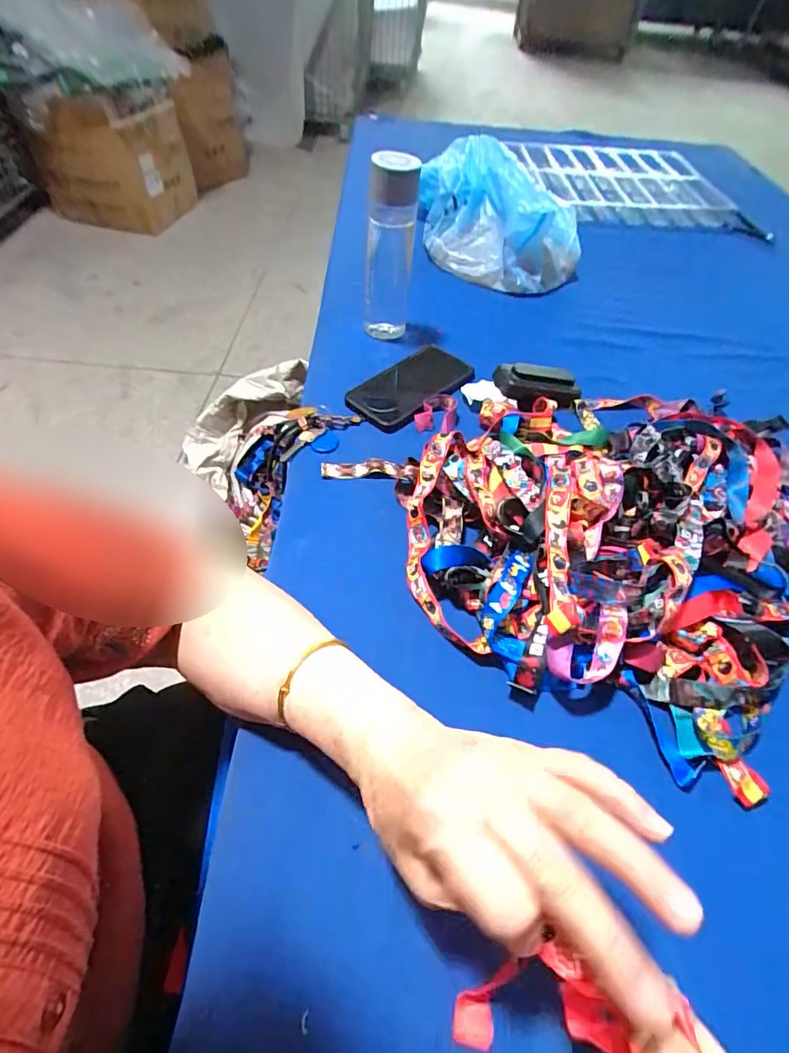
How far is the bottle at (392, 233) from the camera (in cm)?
61.2
